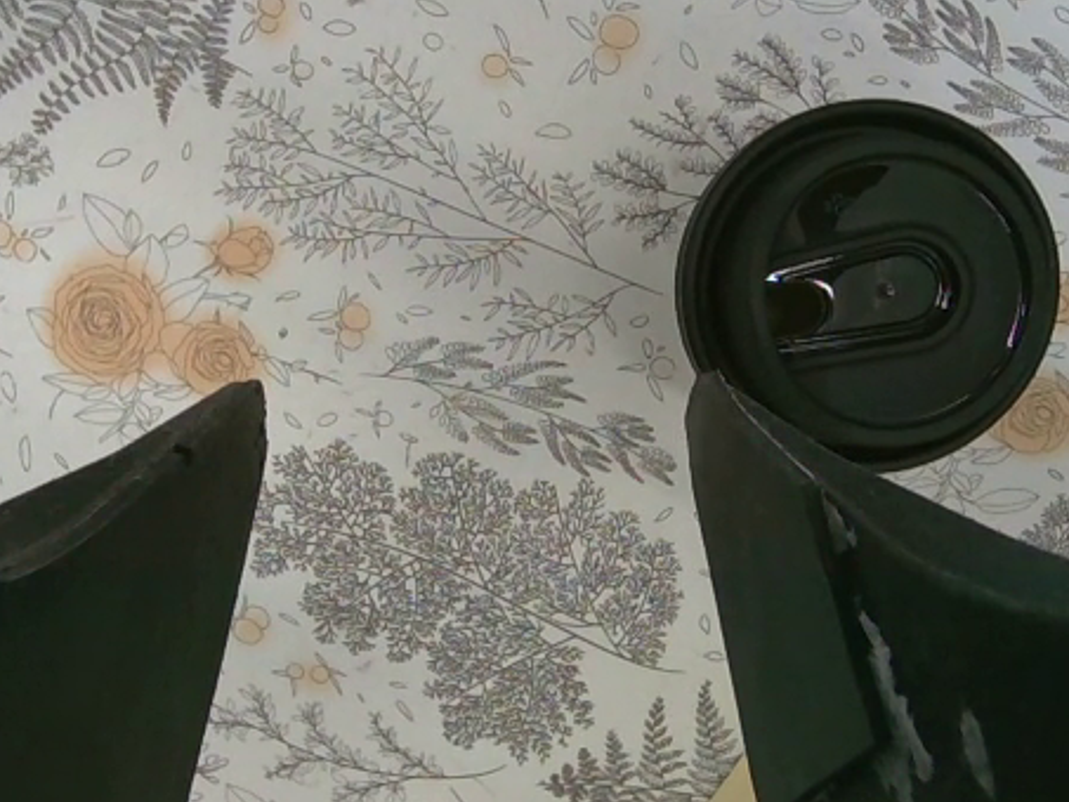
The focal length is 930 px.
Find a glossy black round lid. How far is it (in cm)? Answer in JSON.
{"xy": [869, 274], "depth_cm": 21.1}
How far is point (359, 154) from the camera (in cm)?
31.5
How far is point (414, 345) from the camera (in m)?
0.320
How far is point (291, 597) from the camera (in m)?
0.330
